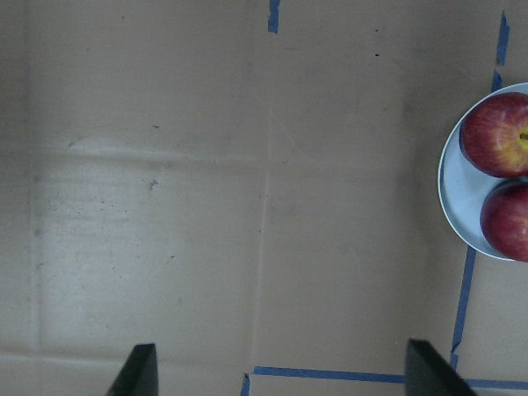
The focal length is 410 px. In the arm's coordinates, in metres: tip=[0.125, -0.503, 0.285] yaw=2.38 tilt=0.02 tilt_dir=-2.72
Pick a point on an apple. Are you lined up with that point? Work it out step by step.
Apple: pixel (494, 130)
Going straight down, the gripper lands at: (260, 236)
Offset right in the image: about 0.205 m
Offset up in the image: about 0.101 m
Image right, in the arm's axes = (cos(yaw), sin(yaw)) = (cos(2.38), sin(2.38)) = (-0.724, 0.690)
Image up, in the arm's axes = (-sin(yaw), cos(yaw)) = (-0.690, -0.724)
Move = offset right * image right + offset up * image up = 0.205 * (-0.724, 0.690) + 0.101 * (-0.690, -0.724) = (-0.218, 0.068) m
Target = tip + move = (0.125, -0.503) + (-0.218, 0.068) = (-0.093, -0.435) m
Length of the move = sqrt((-0.218)^2 + 0.068^2) = 0.228 m
Lined up (within 0.02 m)? 0.228 >= 0.02, so no
